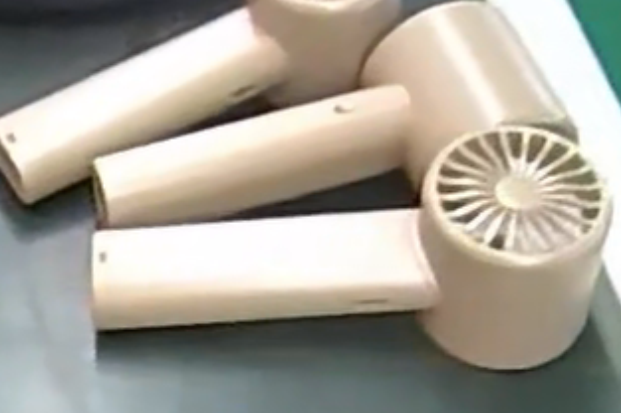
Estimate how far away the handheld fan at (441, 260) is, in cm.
42.4
